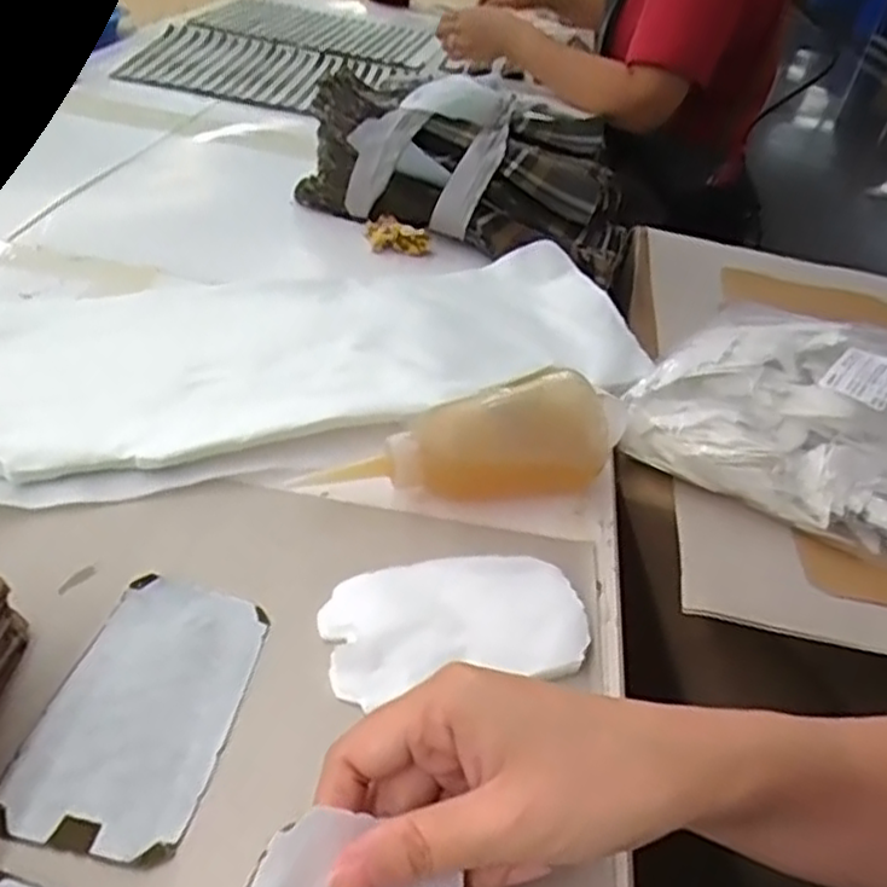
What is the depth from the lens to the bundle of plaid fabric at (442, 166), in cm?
73.4
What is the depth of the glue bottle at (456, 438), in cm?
43.6
